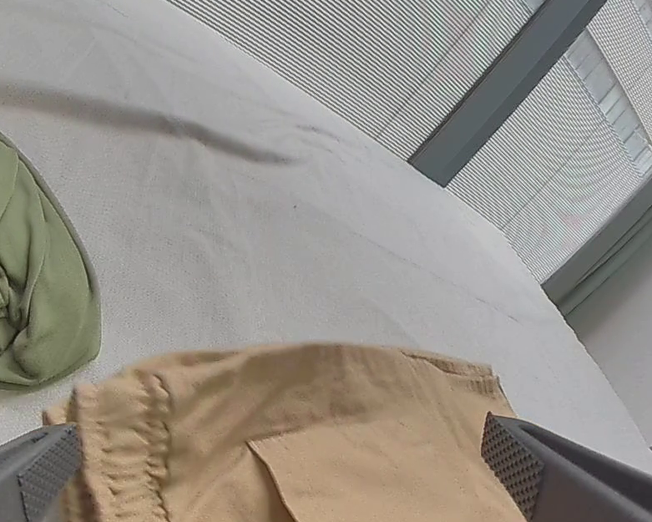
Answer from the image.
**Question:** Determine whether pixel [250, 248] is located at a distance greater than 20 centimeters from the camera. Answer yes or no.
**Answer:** Yes.

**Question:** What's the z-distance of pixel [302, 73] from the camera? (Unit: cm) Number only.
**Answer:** 115.5

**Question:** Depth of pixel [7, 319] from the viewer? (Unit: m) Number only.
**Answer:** 0.158

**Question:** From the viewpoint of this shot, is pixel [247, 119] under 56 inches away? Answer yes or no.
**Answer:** Yes.

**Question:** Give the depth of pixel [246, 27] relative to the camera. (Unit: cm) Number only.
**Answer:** 101.6

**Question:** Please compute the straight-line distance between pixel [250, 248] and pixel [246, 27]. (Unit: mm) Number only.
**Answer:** 903

